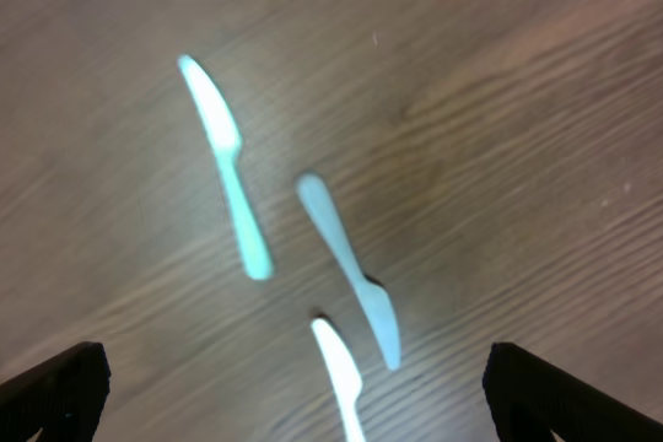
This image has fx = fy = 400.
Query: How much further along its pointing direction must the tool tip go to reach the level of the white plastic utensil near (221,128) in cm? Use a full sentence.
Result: To be level with the white plastic utensil near (221,128), the gripper must still advance 23.1 cm.
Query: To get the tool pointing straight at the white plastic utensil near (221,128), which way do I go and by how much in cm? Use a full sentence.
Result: The in-plane displacement between the gripper axis and the white plastic utensil near (221,128) amounts to 5.3 cm left and 0.9 cm up.
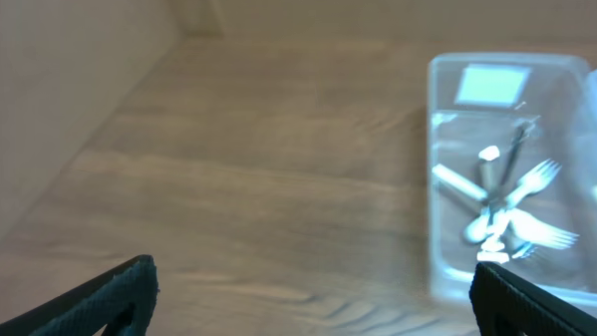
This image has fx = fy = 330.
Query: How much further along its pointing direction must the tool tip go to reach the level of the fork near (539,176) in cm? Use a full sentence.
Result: To be level with the fork near (539,176), the gripper must still advance 29.7 cm.
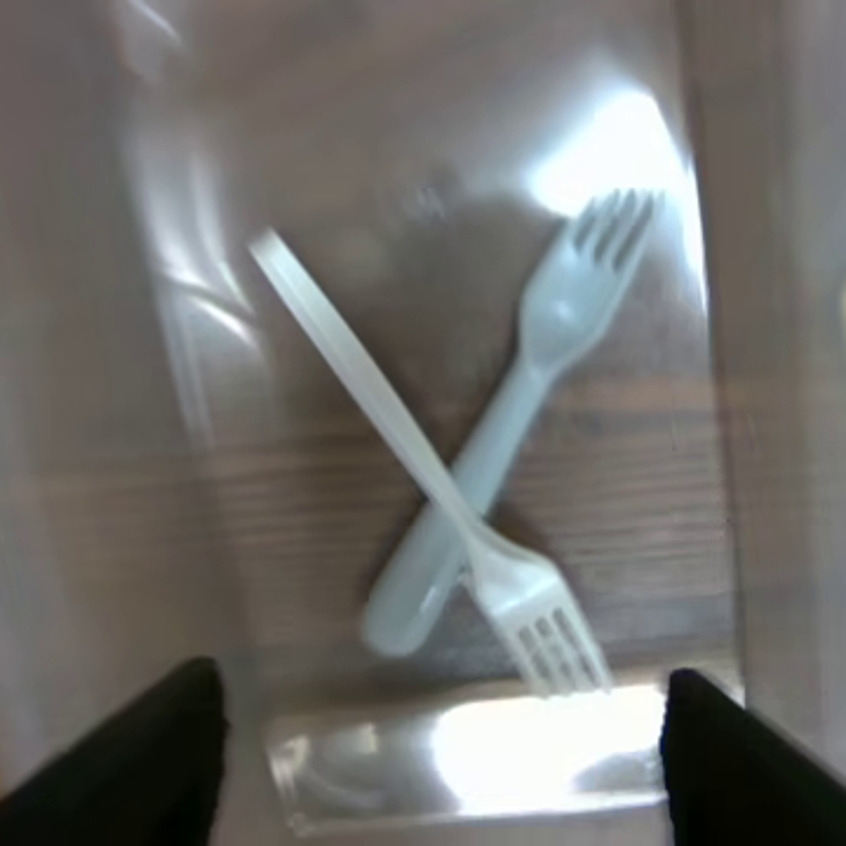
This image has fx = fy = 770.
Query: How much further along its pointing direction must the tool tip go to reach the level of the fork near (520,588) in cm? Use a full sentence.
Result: To be level with the fork near (520,588), the gripper must still advance 12.7 cm.
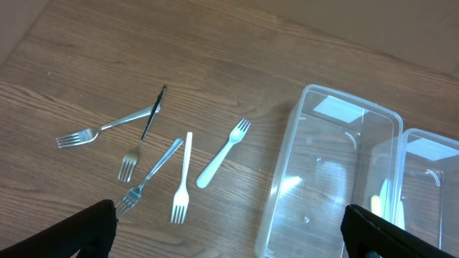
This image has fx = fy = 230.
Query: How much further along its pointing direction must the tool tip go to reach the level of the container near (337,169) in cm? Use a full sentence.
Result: To be level with the container near (337,169), the gripper must still advance 31.7 cm.
